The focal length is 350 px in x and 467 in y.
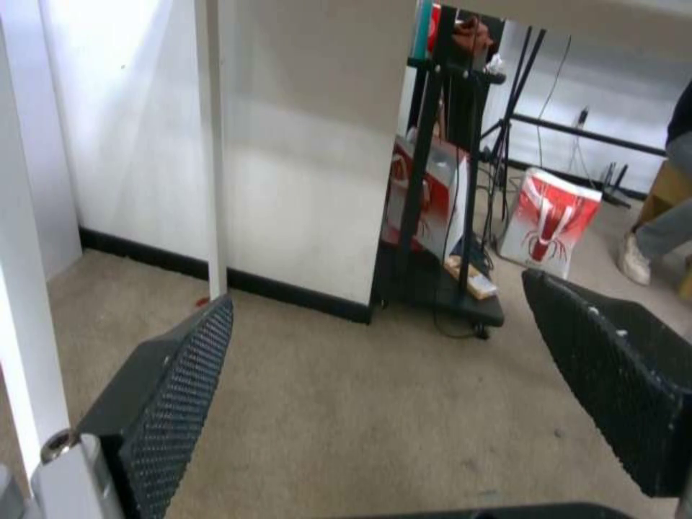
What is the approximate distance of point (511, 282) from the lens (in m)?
1.434

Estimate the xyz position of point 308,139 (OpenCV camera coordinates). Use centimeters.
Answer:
(-10.3, -24.2, 88.2)

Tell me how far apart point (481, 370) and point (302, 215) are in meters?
0.606

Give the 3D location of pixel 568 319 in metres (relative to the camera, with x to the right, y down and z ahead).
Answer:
(0.059, 0.011, 0.095)

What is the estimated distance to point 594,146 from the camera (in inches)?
105.87

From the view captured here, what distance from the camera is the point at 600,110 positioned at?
2.653 metres

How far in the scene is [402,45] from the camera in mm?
786

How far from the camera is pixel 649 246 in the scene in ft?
5.435

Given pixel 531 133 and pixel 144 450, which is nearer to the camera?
pixel 144 450

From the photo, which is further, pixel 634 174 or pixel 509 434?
pixel 634 174

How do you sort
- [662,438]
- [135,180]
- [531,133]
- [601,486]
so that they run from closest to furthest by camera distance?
[662,438] < [601,486] < [135,180] < [531,133]

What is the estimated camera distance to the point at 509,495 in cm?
73.7

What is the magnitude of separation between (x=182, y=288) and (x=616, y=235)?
7.927 feet

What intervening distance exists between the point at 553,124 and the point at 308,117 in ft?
7.613

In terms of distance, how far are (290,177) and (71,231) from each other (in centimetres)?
66.9

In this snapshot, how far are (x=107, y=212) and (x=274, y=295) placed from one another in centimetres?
53.0

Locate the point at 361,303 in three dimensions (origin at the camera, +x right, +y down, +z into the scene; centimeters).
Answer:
(3.5, 8.1, 104.4)

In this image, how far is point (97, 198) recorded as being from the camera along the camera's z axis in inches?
39.75

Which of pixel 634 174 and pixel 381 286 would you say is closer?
pixel 381 286

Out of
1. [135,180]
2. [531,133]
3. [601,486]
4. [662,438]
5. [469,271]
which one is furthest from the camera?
[531,133]

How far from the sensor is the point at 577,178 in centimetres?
280.2

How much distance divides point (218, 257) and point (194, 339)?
2.969 feet

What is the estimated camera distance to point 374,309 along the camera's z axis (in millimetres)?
1115
